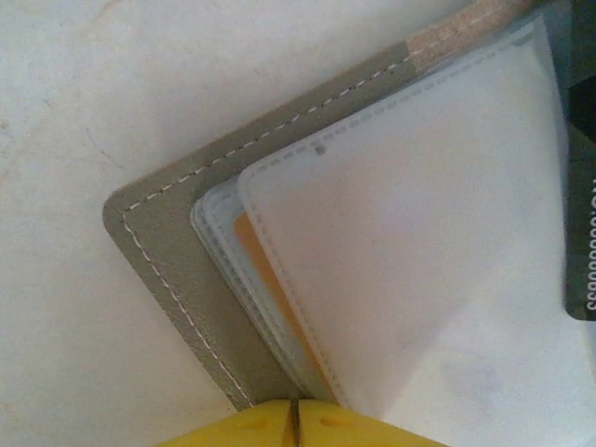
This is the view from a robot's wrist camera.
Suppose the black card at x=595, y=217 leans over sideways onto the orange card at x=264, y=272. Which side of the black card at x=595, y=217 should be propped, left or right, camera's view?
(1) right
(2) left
(2) left
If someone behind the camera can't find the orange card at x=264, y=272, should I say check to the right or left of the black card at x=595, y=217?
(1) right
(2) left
(2) left
